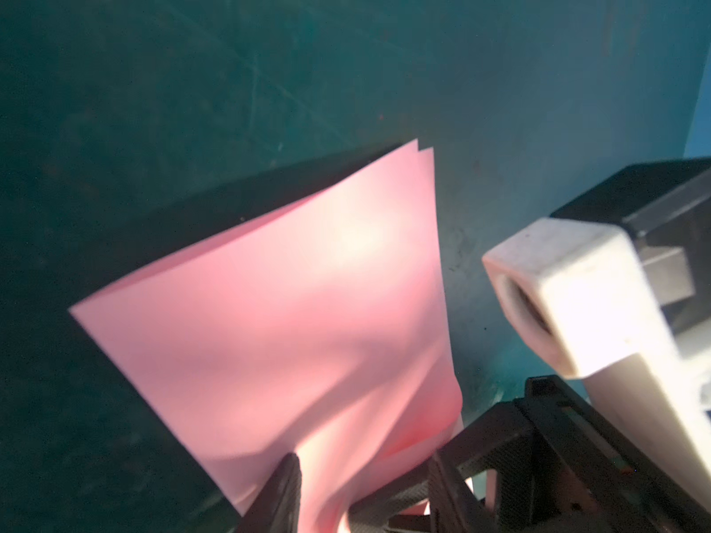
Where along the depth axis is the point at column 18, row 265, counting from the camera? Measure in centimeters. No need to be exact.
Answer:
5
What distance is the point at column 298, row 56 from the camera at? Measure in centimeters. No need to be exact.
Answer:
7
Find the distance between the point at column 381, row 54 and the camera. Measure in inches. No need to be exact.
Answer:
3
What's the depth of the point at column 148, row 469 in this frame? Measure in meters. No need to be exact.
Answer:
0.07
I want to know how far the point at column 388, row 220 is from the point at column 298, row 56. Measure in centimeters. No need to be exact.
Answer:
5
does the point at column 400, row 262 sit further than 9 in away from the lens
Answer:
no
